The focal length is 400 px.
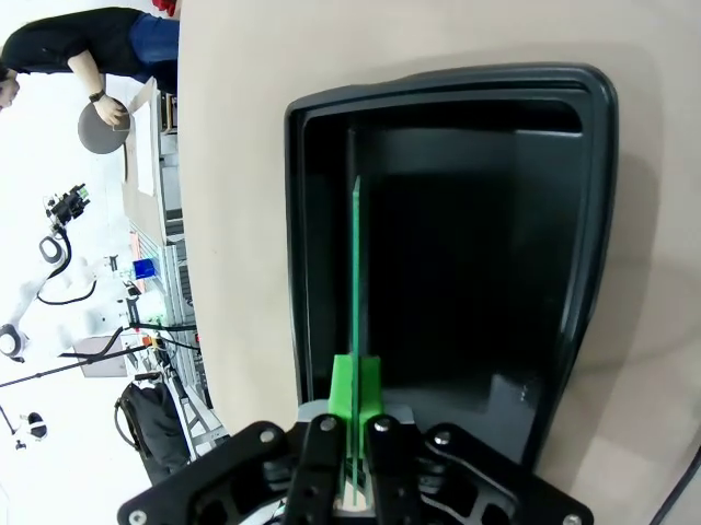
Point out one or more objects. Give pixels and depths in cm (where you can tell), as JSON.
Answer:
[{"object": "tray", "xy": [597, 219], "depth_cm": 7.8}, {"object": "BCB", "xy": [356, 275]}]

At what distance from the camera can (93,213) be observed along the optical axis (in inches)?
91.67

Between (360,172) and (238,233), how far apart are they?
168mm

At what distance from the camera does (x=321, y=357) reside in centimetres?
20.5

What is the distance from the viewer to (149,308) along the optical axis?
135.9cm

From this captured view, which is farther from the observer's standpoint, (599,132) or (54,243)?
(54,243)

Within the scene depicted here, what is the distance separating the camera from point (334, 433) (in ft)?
0.334

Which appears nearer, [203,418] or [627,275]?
[627,275]

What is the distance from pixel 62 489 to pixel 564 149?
3.382 m

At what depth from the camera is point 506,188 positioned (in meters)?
0.124

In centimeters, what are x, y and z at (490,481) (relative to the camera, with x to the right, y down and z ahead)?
(3.4, 5.1, 8.2)

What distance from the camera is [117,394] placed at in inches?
93.15

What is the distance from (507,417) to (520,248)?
0.223 ft

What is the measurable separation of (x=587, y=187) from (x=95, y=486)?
3.331 metres

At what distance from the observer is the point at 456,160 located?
0.139 metres

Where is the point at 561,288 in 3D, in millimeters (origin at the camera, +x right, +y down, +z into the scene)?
(68, 5, 115)

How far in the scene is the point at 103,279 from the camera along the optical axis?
191.7cm

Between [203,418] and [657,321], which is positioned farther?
[203,418]
